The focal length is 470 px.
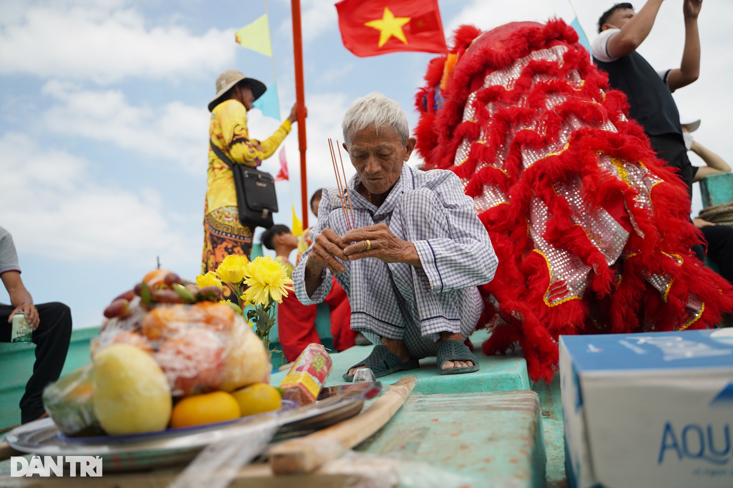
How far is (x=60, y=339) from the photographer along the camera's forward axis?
2156 millimetres

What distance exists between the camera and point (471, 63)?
1982 millimetres

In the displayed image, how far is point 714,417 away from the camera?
1.64 ft

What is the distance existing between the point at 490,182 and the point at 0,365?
8.31 ft

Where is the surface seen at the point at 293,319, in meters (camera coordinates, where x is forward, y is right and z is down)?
(3.02, -0.46, 0.48)

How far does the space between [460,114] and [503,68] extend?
246 millimetres

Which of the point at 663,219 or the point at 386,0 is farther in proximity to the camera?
the point at 386,0

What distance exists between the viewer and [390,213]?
1.48 metres

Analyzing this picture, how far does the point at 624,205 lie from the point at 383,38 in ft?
6.16

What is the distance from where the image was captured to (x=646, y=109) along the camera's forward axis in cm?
199

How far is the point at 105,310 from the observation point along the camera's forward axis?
0.61 m

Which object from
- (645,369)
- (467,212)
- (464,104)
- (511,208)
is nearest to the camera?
(645,369)

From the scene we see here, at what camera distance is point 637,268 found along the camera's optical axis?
61.2 inches

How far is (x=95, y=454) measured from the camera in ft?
1.72

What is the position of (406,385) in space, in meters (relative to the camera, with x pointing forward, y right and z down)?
(1.00, 0.08, 0.30)

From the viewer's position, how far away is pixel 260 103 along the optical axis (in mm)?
3891

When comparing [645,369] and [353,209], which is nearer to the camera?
[645,369]

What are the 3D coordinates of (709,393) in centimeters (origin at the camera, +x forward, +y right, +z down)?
(50, 36, 16)

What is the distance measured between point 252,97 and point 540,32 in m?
1.70

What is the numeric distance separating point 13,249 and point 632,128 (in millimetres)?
2707

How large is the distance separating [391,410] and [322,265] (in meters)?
0.68

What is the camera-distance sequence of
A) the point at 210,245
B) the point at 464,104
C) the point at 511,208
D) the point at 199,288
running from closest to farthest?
1. the point at 199,288
2. the point at 511,208
3. the point at 464,104
4. the point at 210,245

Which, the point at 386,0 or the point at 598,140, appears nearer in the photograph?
the point at 598,140
